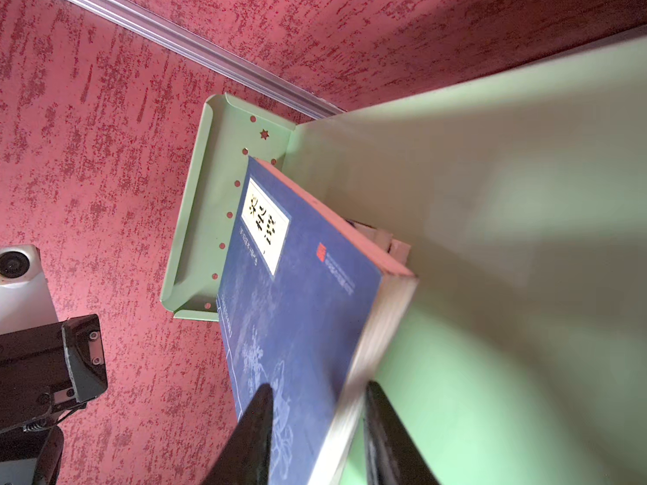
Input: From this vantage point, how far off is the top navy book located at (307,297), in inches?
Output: 4.4 inches
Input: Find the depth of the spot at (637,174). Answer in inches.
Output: 3.1 inches
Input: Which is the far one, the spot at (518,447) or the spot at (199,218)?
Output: The spot at (199,218)
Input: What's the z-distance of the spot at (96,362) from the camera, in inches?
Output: 9.9 inches
